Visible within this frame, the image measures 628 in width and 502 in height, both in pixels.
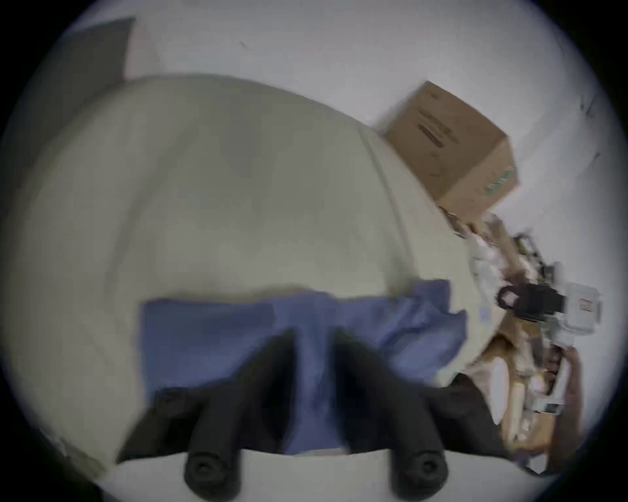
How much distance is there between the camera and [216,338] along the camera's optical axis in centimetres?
13.2

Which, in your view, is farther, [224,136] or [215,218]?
[224,136]

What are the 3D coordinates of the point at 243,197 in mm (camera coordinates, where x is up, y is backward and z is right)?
(76, -240, -98)

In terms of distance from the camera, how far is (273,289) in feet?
0.639

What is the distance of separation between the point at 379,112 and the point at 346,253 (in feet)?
3.469

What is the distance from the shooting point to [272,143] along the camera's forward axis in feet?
1.129

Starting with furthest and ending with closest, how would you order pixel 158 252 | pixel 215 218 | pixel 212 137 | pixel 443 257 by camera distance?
pixel 443 257
pixel 212 137
pixel 215 218
pixel 158 252

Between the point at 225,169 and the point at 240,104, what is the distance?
342 millimetres

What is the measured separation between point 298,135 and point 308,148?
6.6cm

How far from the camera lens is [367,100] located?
2.540 ft

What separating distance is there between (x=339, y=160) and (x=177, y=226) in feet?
1.291

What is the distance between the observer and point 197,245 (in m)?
0.178

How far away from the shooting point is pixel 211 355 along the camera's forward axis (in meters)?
0.121

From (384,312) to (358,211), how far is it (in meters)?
0.194

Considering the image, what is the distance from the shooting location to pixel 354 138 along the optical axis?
61.7 cm

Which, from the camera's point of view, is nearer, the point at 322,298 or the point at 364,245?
the point at 322,298

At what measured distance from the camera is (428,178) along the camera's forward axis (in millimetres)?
748

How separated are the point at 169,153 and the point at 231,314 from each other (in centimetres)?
28.0

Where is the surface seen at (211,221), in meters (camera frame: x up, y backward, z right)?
(0.037, -0.201, -0.123)

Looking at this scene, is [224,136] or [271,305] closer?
[271,305]

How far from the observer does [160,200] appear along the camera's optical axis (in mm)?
178

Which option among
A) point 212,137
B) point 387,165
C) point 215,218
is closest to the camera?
point 215,218

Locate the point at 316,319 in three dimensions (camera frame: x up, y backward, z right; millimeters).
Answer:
(-75, -198, 3)
